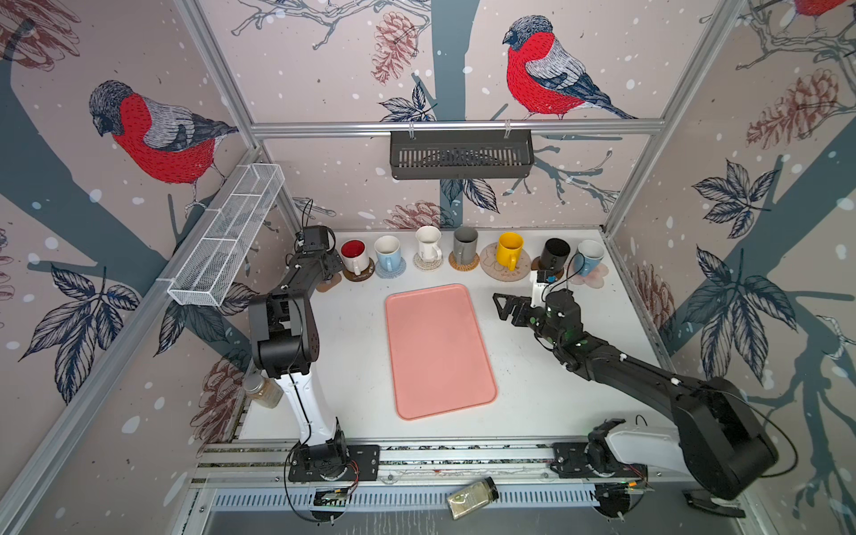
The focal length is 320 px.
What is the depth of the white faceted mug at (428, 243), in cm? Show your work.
Opposite edges: (428, 225), (428, 261)
Real size ≈ 12.2 cm
Size in pixels = 261 - 225 = 36 px
Depth = focal length * real size / size in pixels = 320 * 12.2 / 36 = 108.4 cm
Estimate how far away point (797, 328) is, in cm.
59.7
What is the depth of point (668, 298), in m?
0.946
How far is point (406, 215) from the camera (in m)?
1.230
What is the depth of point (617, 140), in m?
1.000
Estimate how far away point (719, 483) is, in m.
0.417
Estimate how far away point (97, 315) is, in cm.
54.5
